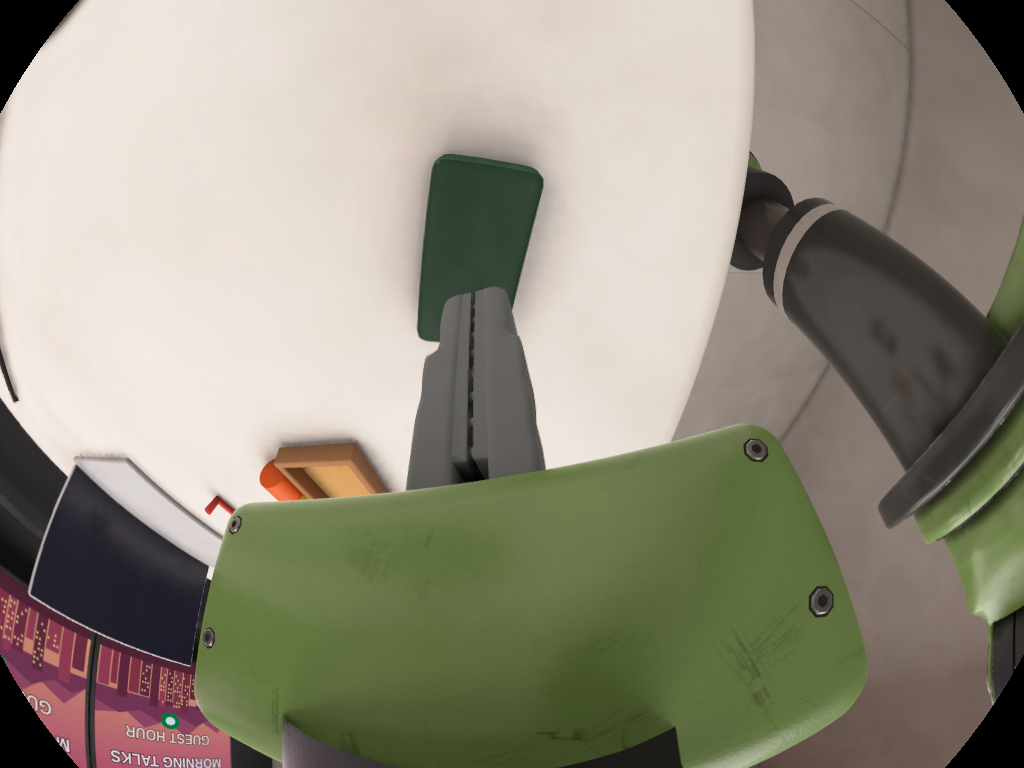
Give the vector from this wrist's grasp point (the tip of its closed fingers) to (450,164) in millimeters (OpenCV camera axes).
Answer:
(-13, -54, -16)

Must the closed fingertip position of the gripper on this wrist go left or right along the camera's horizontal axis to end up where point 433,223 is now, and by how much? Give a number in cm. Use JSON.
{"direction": "left", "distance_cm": 2.2}

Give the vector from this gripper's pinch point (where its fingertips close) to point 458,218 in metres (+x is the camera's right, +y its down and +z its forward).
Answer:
(-0.011, -0.035, 0.000)

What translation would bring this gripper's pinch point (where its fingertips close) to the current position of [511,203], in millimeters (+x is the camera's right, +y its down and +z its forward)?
(12, -41, -3)

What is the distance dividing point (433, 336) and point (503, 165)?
9.5cm

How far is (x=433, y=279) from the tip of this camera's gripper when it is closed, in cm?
3.5

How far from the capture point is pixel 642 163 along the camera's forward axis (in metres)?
0.146

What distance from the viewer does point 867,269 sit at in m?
0.124

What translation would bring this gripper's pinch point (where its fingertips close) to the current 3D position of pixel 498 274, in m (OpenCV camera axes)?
(0.006, -0.015, 0.021)

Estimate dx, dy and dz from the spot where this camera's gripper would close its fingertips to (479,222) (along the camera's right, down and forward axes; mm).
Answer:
(-2, -34, 2)

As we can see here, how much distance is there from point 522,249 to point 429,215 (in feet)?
0.150

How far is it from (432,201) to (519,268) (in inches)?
2.07

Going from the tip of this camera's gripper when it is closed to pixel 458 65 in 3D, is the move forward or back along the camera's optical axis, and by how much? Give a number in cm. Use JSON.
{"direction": "back", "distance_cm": 3.2}

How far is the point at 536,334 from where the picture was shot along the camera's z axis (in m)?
0.220

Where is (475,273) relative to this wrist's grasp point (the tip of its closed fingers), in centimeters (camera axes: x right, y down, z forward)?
(-0.5, -1.5, 2.0)

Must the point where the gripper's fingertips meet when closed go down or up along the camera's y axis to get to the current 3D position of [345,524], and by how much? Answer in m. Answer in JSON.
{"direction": "down", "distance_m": 0.060}

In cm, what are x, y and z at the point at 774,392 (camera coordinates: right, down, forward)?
(140.4, 4.5, 150.0)

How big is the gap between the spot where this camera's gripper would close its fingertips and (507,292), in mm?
32

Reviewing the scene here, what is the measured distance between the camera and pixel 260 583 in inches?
1.63

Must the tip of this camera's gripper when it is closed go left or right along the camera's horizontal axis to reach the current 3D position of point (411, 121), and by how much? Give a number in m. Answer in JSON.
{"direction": "left", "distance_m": 0.034}
